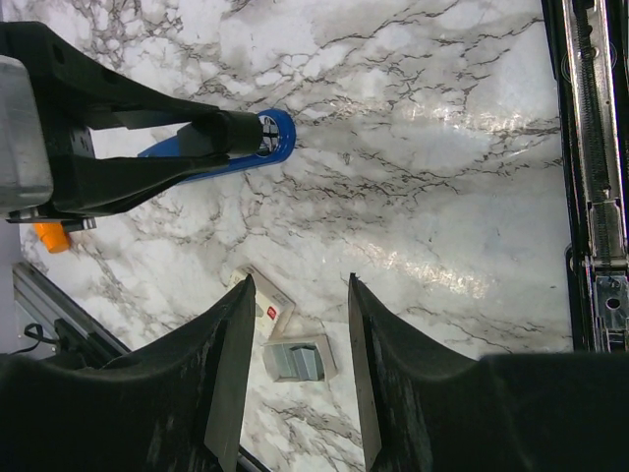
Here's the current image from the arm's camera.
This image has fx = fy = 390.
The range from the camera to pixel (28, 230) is 61.2 centimeters.
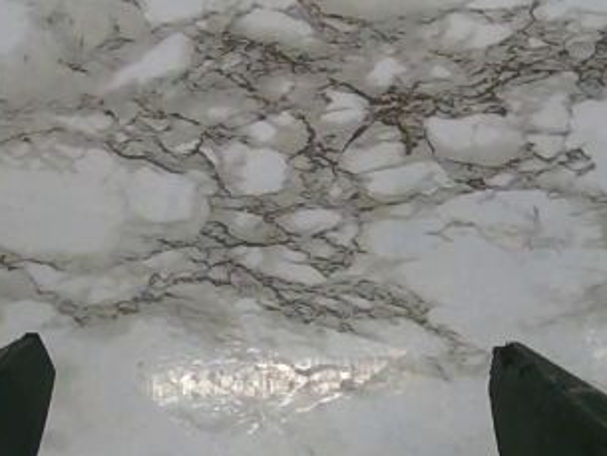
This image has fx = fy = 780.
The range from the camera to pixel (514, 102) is 32.8 centimeters.
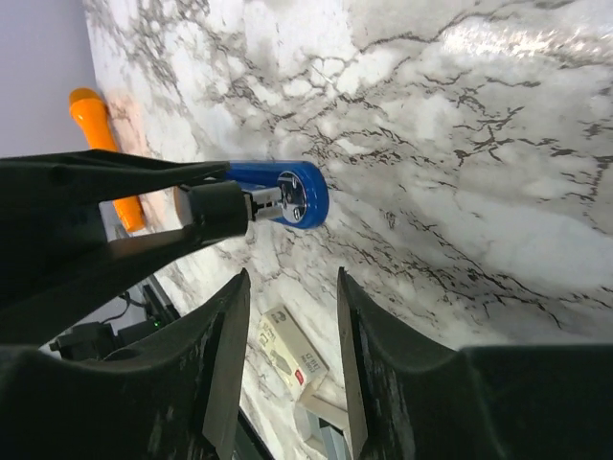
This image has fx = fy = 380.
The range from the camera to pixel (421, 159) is 14.3 centimeters.
